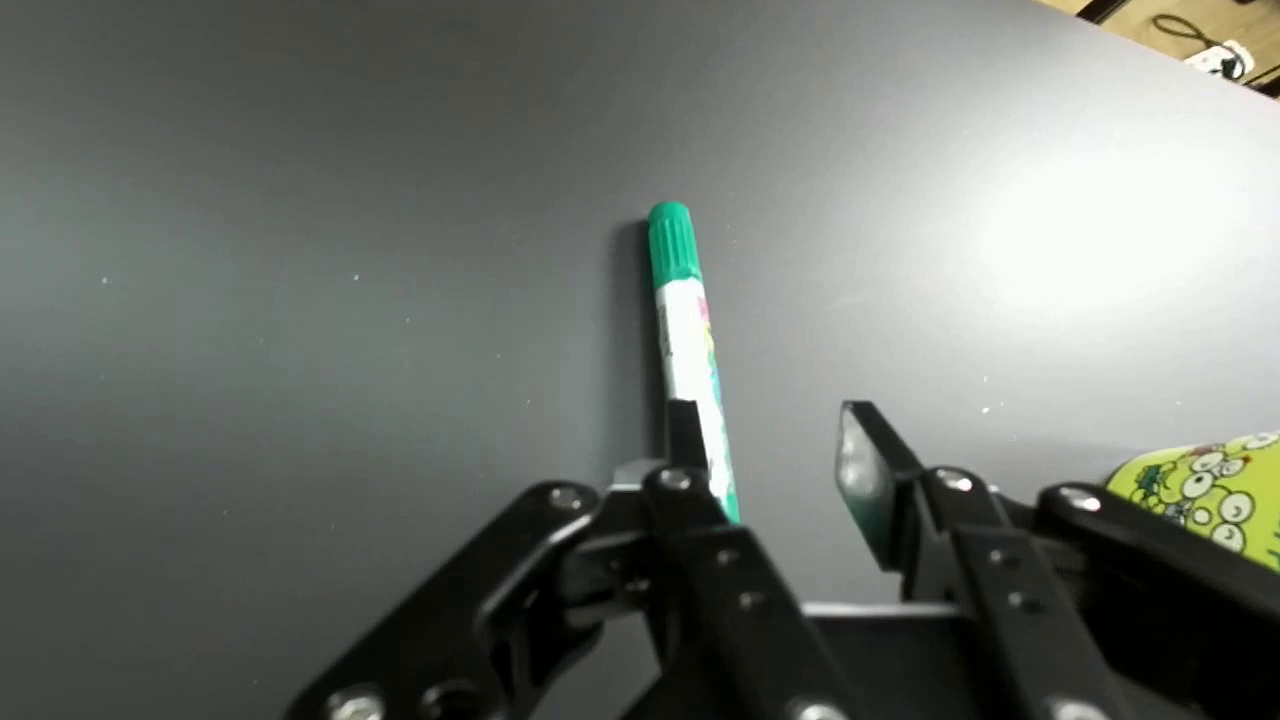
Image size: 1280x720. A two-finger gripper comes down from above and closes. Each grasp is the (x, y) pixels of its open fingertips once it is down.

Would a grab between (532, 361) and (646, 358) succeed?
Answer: No

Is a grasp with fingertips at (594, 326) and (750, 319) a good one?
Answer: Yes

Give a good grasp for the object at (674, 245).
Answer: [[620, 301], [725, 305]]

